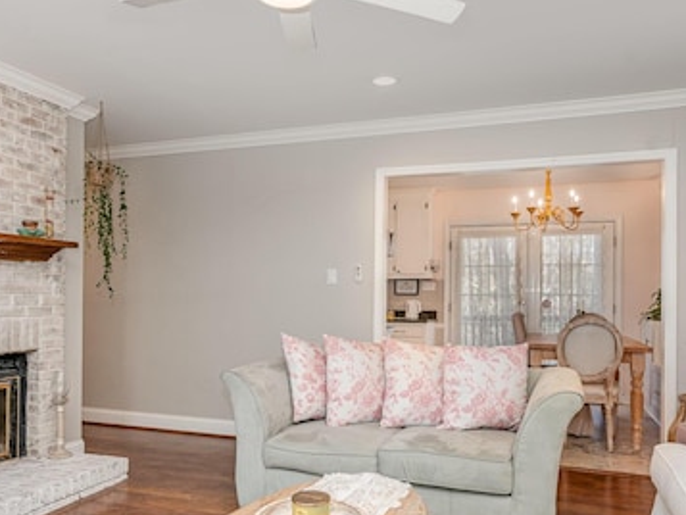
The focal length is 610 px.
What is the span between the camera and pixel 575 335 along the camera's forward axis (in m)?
4.48

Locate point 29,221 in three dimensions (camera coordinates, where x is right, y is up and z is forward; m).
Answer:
(-1.96, 0.22, 3.85)

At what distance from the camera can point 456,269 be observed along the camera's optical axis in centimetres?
737

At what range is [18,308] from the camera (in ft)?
12.7

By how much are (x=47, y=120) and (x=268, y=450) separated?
271 centimetres

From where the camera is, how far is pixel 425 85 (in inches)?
156

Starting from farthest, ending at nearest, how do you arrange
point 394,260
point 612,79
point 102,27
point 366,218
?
1. point 394,260
2. point 366,218
3. point 612,79
4. point 102,27

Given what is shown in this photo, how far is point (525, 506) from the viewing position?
262cm

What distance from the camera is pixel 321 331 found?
16.0ft

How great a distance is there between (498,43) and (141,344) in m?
3.90

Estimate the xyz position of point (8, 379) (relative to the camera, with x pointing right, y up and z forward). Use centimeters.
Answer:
(-212, -78, 385)

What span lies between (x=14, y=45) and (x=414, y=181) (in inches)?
130

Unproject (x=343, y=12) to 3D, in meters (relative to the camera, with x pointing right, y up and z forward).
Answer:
(0.00, 1.15, 2.96)

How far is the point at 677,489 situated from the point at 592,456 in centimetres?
240

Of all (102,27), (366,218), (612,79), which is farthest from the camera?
(366,218)

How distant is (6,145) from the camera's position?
12.6 feet

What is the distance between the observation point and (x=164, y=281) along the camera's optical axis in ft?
17.8

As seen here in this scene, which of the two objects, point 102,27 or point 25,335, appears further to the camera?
point 25,335

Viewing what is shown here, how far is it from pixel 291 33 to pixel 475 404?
2.02 metres

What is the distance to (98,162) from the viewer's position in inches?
189

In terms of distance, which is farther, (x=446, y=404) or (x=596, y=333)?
(x=596, y=333)

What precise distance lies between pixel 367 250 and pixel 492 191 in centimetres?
299

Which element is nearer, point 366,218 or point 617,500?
point 617,500
